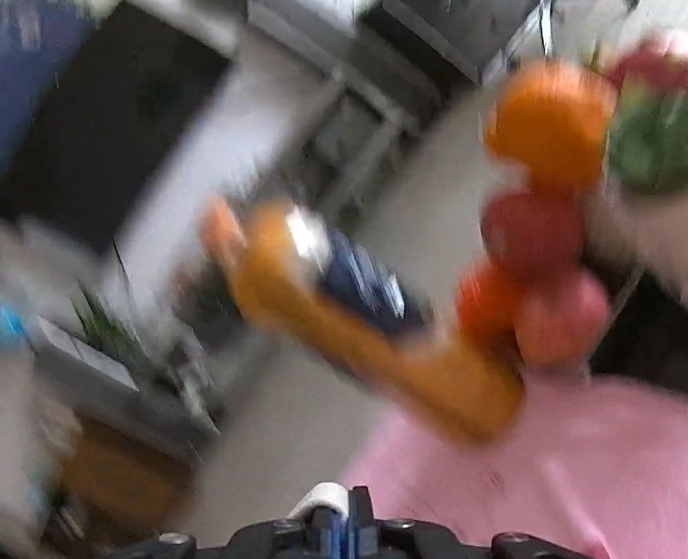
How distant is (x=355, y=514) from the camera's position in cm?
10.9

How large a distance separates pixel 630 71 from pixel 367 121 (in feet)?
6.125

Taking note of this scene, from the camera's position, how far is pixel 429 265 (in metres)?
1.579

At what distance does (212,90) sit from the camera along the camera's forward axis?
211.4 centimetres

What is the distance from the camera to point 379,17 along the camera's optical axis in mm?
1988

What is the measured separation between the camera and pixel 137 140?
6.842ft

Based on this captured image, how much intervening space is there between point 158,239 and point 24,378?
0.966 meters

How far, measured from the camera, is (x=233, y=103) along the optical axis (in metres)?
2.175

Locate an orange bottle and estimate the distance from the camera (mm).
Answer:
[372, 327], 368 mm

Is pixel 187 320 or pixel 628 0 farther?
pixel 187 320

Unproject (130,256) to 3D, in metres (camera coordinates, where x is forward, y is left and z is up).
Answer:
(2.193, 0.951, 0.131)

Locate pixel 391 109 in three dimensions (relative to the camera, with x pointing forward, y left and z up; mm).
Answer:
(2120, -195, 726)

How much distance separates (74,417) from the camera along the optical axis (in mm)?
2085

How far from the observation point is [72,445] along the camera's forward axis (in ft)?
6.564

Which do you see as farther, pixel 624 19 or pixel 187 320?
pixel 187 320

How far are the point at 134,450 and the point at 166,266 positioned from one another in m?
0.837

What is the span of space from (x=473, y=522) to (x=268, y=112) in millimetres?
2115
